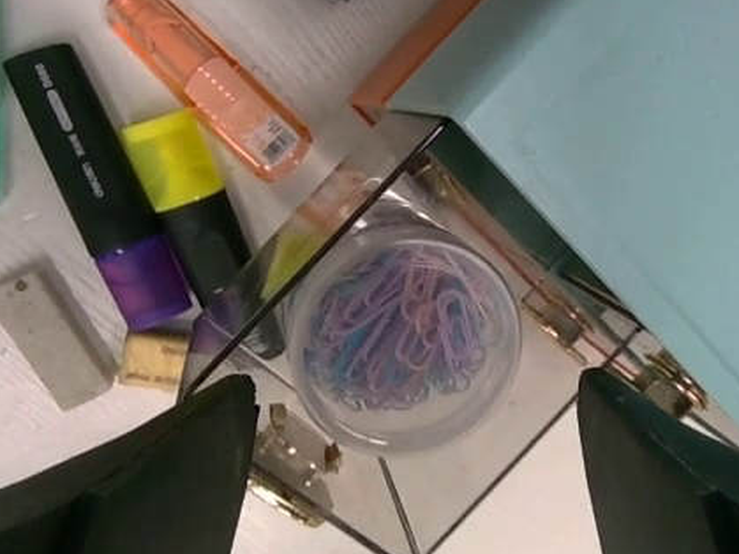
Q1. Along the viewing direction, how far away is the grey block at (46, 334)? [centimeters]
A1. 27.8 centimeters

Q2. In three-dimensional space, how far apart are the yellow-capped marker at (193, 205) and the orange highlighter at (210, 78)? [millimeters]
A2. 47 millimeters

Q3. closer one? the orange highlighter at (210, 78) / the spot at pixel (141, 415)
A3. the orange highlighter at (210, 78)

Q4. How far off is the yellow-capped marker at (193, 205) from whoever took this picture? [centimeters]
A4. 27.0 centimeters

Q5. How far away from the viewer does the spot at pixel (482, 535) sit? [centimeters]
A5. 35.2 centimeters

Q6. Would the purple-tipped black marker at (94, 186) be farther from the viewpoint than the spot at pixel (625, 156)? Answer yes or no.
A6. yes

